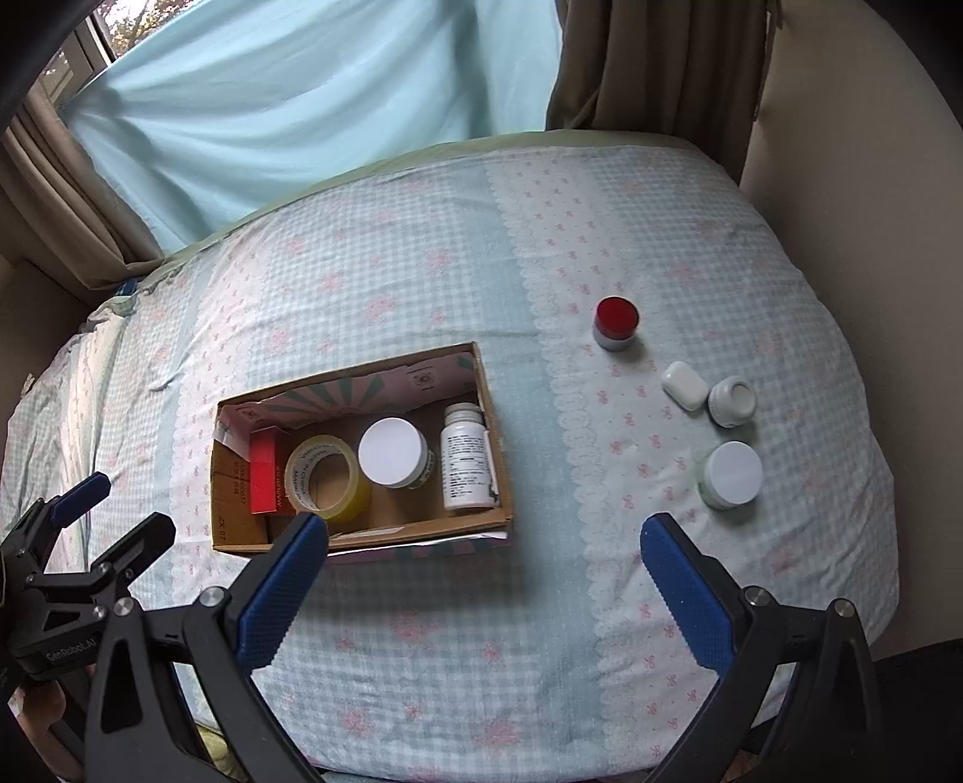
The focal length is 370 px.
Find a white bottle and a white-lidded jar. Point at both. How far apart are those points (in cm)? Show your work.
White bottle: at (466, 471), depth: about 34.6 cm
White-lidded jar: at (396, 458), depth: about 35.2 cm
Gap across the image: about 7.0 cm
Depth gap = 35.2 - 34.6 = 0.6 cm
Distance = sqrt(gap across the image^2 + depth gap^2) = sqrt(7.0^2 + 0.6^2) = 7.0 cm
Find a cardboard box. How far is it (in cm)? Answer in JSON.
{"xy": [352, 403], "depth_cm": 39.8}
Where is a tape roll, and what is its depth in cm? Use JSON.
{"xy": [319, 447], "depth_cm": 39.2}
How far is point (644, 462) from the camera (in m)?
0.38
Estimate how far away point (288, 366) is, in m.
0.47
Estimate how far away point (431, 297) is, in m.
0.48
